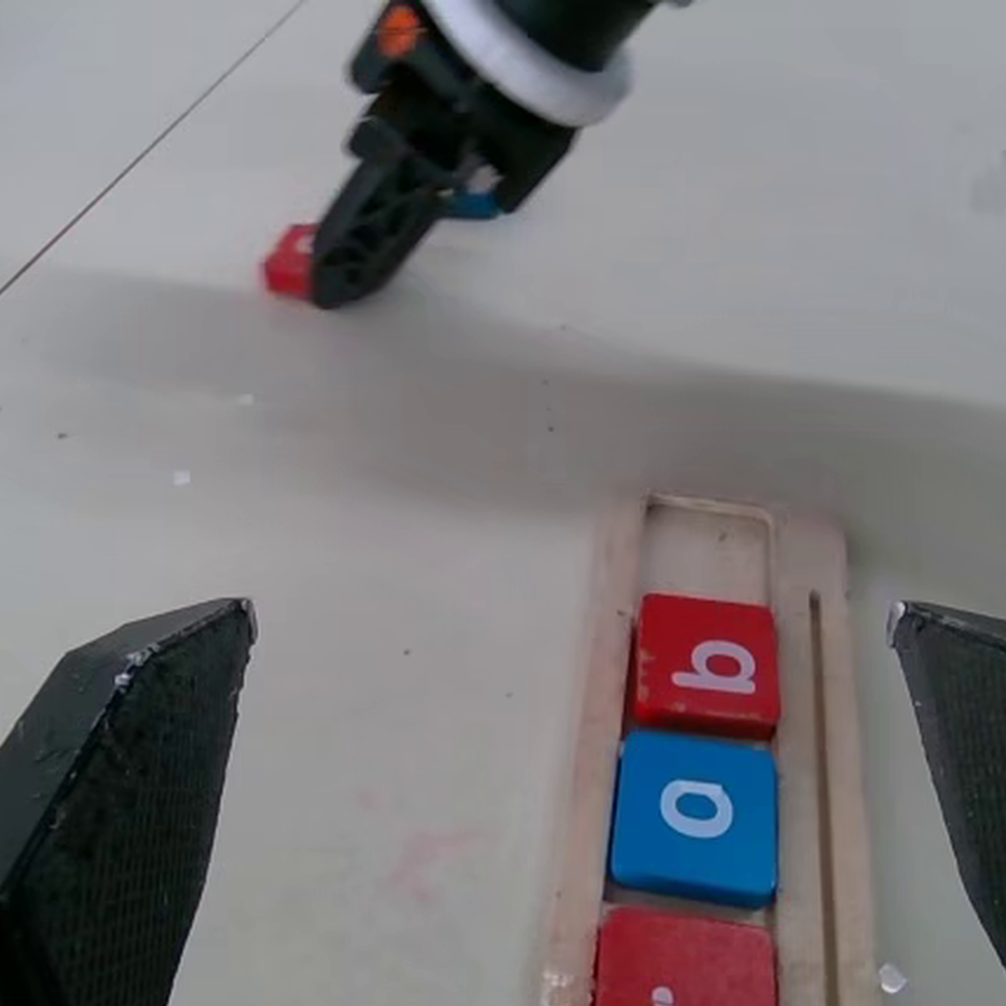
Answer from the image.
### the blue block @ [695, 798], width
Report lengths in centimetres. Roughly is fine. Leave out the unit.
3

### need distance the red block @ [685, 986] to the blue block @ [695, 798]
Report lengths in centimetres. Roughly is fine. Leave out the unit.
4

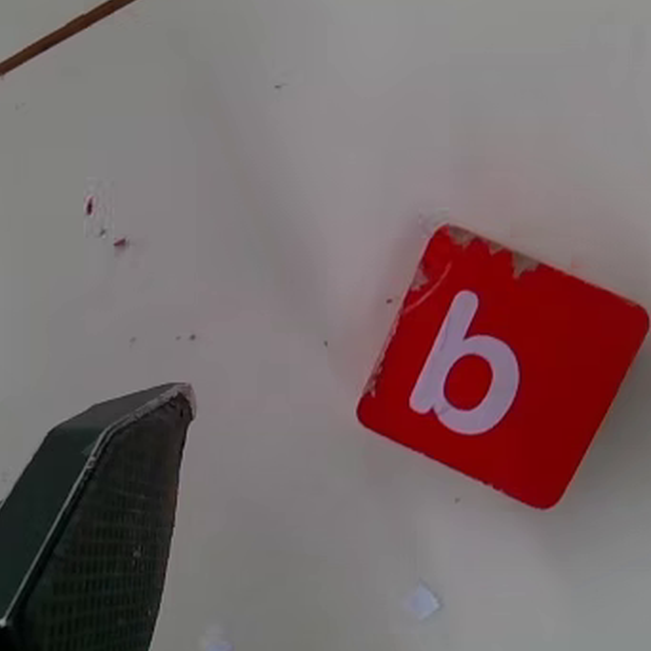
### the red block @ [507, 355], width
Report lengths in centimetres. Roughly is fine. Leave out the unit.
3

